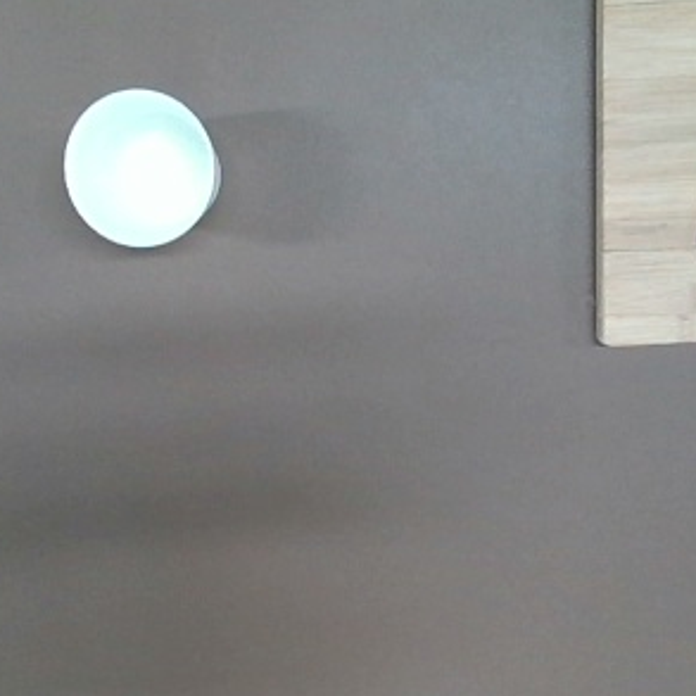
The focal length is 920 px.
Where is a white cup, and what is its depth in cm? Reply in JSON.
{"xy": [141, 160], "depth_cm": 46.5}
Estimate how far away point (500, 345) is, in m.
0.554
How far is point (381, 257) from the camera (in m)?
0.544
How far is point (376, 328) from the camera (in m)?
0.555
